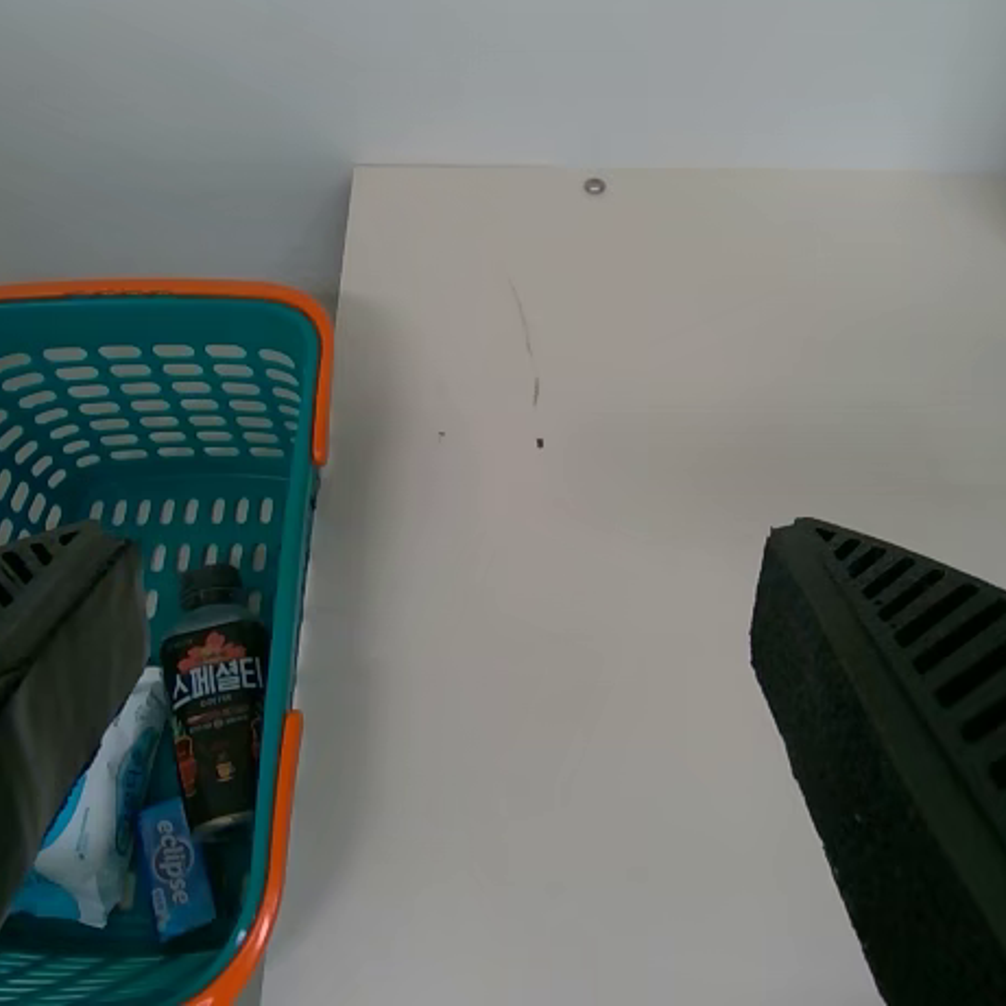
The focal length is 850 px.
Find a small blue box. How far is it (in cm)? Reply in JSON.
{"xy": [173, 871], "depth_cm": 50.1}
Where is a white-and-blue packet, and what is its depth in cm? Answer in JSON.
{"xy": [90, 841], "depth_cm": 48.4}
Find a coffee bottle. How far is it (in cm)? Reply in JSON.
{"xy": [219, 712], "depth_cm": 49.9}
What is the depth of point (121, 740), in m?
0.510
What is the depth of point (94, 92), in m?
0.542
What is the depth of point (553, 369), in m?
0.525
